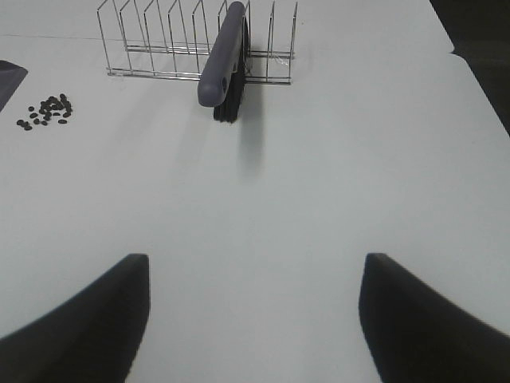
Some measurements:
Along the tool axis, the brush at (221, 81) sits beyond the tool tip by 321 mm.
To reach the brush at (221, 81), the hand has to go left.
